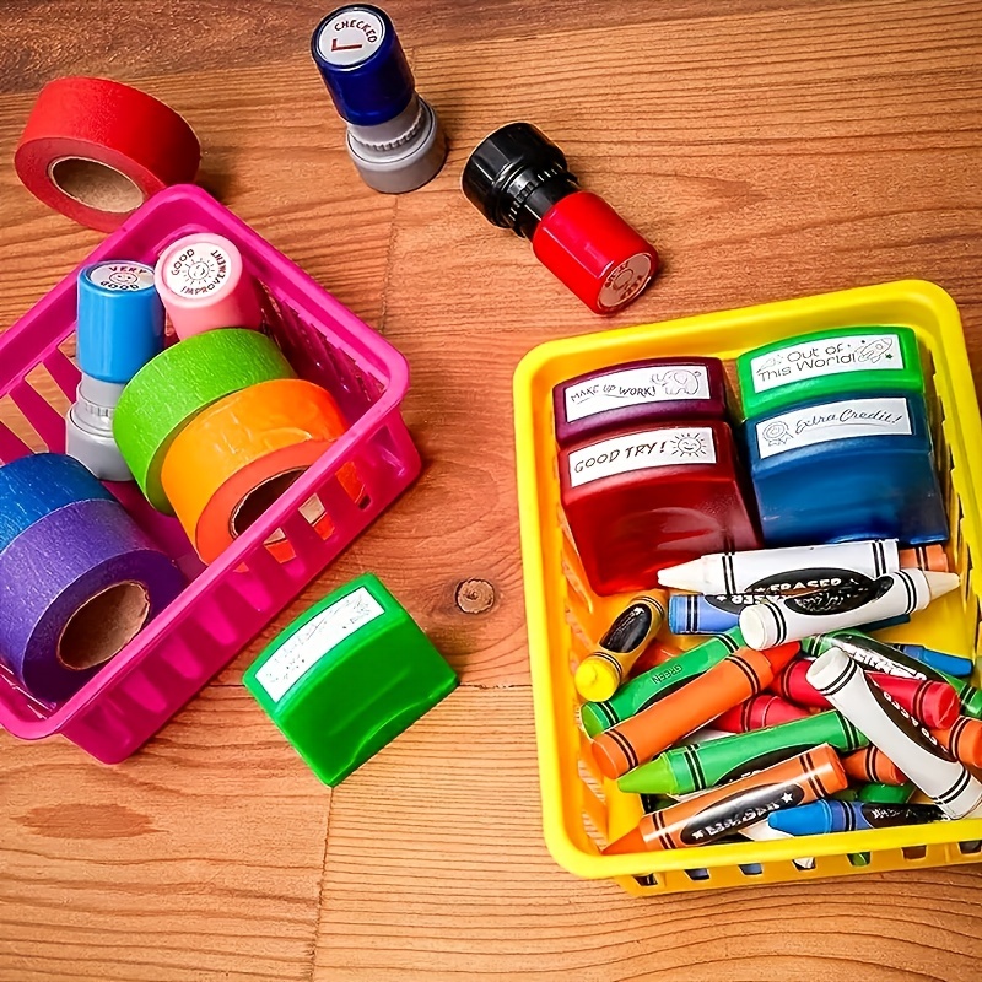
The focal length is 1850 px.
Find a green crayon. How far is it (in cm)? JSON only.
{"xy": [738, 754], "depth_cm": 57.2}
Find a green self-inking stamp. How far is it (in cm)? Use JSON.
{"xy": [349, 676], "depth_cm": 60.2}
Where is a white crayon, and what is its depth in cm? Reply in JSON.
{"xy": [841, 606], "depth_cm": 58.1}
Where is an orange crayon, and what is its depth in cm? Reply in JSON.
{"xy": [737, 803], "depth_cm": 56.2}
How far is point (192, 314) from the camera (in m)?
0.642
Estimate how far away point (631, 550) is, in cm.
60.7
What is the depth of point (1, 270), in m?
0.756
